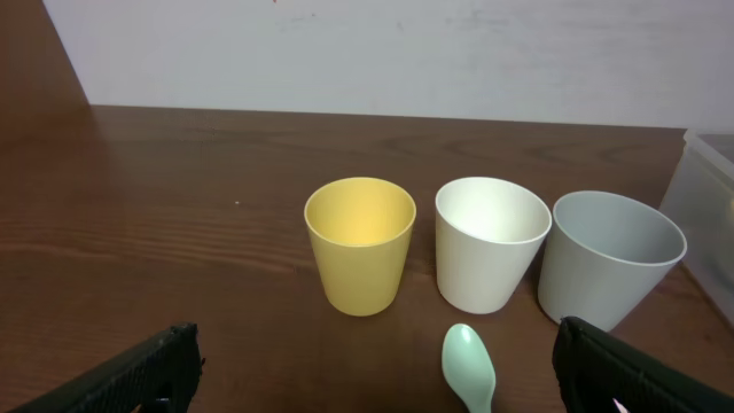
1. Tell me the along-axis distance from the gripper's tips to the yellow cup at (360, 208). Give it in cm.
19.2 centimeters in the pointing direction.
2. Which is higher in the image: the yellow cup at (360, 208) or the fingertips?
In the image, the yellow cup at (360, 208) appears higher than the fingertips.
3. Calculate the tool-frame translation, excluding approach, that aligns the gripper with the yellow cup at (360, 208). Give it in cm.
Go 0.7 centimeters to the left and 5.7 centimeters down.
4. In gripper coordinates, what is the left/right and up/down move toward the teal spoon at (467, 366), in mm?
Aligning the claw with the teal spoon at (467, 366) in gripper coordinates takes 64 millimeters to the right and 125 millimeters down.
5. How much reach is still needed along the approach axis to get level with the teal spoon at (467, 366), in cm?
Roughly 9.9 centimeters ahead of the tips.
